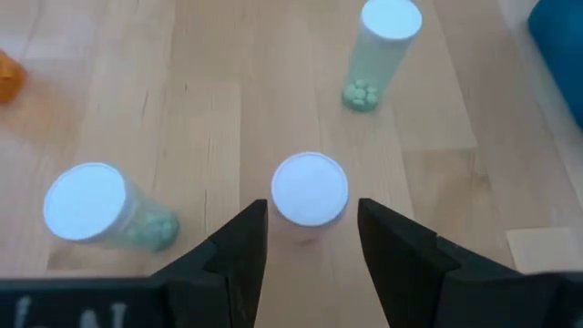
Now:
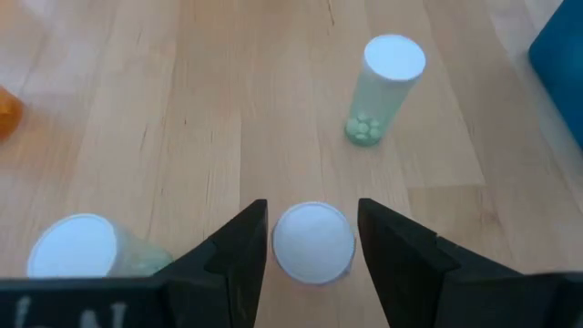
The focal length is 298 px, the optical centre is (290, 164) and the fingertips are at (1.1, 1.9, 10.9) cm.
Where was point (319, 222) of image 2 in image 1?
[315, 172]
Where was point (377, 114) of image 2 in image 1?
[374, 79]
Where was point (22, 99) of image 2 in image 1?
[23, 65]
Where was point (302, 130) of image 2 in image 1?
[301, 96]
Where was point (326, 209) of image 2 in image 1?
[323, 159]
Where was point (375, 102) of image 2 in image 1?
[373, 65]
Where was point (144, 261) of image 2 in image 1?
[151, 212]
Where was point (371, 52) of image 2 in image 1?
[368, 9]
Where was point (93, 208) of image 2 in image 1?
[102, 160]
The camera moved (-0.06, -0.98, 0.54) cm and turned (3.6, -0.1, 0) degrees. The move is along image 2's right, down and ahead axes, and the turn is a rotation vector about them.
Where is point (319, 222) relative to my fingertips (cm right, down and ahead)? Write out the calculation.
Match in image 1: (315, 172)
Lens distortion: small
With the camera's turn undone = (315, 172) rotated by (-3.6, 0.1, 0) degrees = (316, 191)
Disparity in y = 191 - 222 = -31 px
Pixels from centre = 191 - 164 = 27 px
Depth = (focal length · move down - pixels from centre · move ahead) / disparity = (298 · (-0.98) - 27 · 0.54) / (-31) = (-292.04 - 14.58) / (-31) = -306.62 / (-31) = 9.9 cm
Right of the camera = (x - centre x) · depth / focal length = (319 - 290) · 9.9 / 298 = 1.0 cm
Down from the camera = (y - centre y) · depth / focal length = (222 - 164) · 9.9 / 298 = 1.9 cm
From the fingertips = (right, down, depth) - fingertips = (1.0, 1.9, 9.9) - (1.1, 1.9, 10.9) = (-0.1, 0.0, -1.0) cm
Between the fingers? yes
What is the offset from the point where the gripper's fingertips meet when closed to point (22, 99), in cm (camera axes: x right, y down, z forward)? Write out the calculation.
Match in image 1: (23, 65)
Lens distortion: small
With the camera's turn undone = (23, 65) rotated by (-3.6, 0.1, 0) degrees = (29, 86)
Disparity in y = 86 - 99 = -13 px
Pixels from centre = 86 - 164 = -78 px
Depth = (focal length · move down - pixels from centre · move ahead) / disparity = (298 · (-0.98) - (-78) · 0.54) / (-13) = (-292.04 - (-42.12)) / (-13) = -249.92 / (-13) = 19.2 cm
Right of the camera ≈ -17.6 cm
Down from the camera ≈ -4.2 cm
From the fingertips = (right, down, depth) - fingertips = (-17.6, -4.2, 19.2) - (1.1, 1.9, 10.9) = (-18.7, -6.1, 8.3) cm
Between the fingers? no
